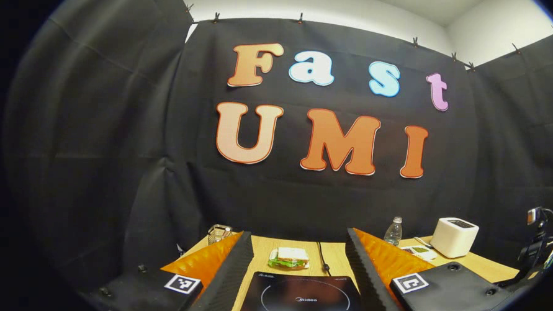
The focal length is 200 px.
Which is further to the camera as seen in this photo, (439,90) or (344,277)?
(439,90)

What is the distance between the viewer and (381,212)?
77.8 centimetres

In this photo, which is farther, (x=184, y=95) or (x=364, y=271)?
(x=184, y=95)

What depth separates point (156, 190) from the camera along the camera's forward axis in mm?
791

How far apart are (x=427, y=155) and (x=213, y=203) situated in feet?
3.487

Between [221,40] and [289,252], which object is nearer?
[289,252]

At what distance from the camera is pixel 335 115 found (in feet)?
2.654

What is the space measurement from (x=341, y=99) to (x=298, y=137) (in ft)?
0.913

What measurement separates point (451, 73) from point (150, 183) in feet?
5.785

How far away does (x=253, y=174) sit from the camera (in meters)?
0.859

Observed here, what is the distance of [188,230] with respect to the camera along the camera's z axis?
34.11 inches

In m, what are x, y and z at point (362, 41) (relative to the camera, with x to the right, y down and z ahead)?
(0.438, -0.680, 0.814)

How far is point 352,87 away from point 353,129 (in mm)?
234

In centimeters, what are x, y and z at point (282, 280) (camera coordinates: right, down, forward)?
(0.6, 38.8, 44.1)

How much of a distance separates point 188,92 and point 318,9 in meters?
1.169

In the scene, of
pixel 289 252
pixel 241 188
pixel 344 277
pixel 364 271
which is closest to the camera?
pixel 364 271

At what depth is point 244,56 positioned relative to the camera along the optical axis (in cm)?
88.0

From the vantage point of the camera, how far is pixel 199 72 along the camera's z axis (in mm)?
896

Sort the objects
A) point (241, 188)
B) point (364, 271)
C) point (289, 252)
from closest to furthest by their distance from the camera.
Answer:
point (364, 271), point (289, 252), point (241, 188)

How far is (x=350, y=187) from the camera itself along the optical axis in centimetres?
79.5

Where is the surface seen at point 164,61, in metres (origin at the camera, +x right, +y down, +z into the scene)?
(-0.581, -0.519, 0.782)

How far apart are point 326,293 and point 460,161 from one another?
1.034 metres

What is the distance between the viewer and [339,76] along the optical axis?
82.7 centimetres
